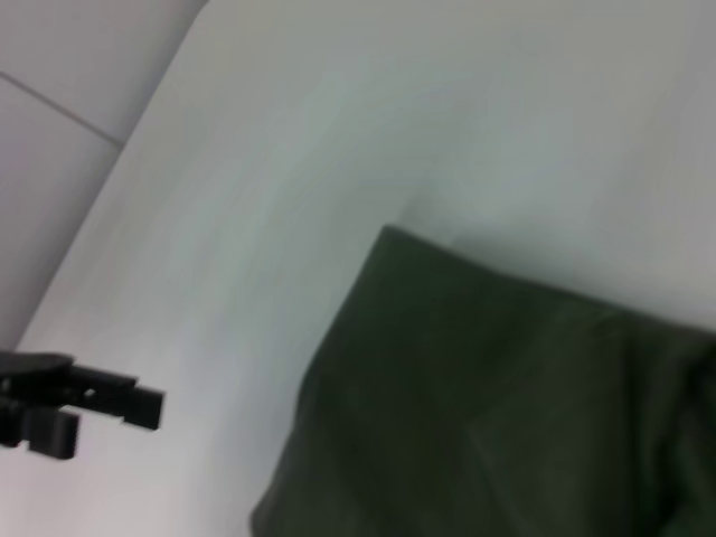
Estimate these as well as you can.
From this vantage point, how far off is the spot at (620, 298), in mm? Answer in JSON.
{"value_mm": 329}
Calculate the distance from the spot at (239, 453) to the spot at (104, 331). In mm, please. Answer in JSON.
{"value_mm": 242}
Is the spot at (239, 453) further back in the scene than the spot at (616, 333)? Answer in JSON.
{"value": true}
What depth does the camera see the spot at (375, 190) at, in mm? Answer in JSON.
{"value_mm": 470}
Need to know if the spot at (170, 360) is further from the camera than the spot at (599, 218). Answer in JSON.
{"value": true}
depth from camera for the spot at (104, 331)
In mm, please. Answer in JSON.
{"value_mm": 628}
Distance, the spot at (170, 360) to the spot at (616, 333), in mm? Answer in JSON.
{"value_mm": 355}
Give me the direct distance from the spot at (599, 218) to the spot at (375, 190). In mm, please. Answer in JSON.
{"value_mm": 166}
